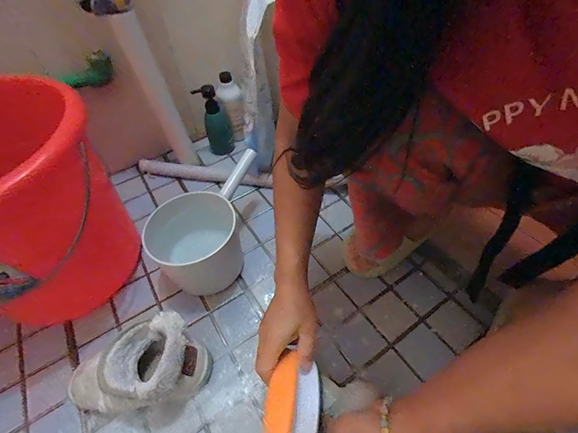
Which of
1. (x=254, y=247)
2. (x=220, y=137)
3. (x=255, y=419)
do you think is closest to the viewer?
(x=255, y=419)

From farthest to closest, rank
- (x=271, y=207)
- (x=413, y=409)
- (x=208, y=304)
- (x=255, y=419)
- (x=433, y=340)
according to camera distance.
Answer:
(x=271, y=207)
(x=208, y=304)
(x=433, y=340)
(x=255, y=419)
(x=413, y=409)

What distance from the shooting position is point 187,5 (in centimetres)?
73.2

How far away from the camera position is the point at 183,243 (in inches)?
22.42

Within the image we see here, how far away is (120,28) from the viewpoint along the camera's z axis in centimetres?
53.9

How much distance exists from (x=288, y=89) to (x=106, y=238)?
480mm

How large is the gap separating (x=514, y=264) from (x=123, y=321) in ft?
2.06

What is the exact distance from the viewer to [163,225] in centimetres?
54.1

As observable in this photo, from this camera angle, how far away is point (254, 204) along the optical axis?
70.3cm

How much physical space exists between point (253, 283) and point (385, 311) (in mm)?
247

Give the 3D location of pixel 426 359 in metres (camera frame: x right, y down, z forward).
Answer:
(0.217, 0.226, 0.466)

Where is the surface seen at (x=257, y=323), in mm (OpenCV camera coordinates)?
(-57, 189, 519)

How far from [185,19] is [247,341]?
76.6 centimetres

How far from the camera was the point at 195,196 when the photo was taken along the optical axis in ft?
1.87

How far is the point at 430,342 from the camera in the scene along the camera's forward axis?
19.00 inches

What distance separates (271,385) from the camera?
34.7cm

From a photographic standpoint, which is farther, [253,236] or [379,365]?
[253,236]

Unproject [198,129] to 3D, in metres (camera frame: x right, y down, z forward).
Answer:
(-0.256, -0.244, 0.827)

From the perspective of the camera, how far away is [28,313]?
1.700 feet

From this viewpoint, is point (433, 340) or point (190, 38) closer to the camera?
point (433, 340)

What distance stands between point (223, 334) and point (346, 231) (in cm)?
31.9

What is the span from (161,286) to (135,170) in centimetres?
34.5

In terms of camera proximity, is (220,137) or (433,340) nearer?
(433,340)
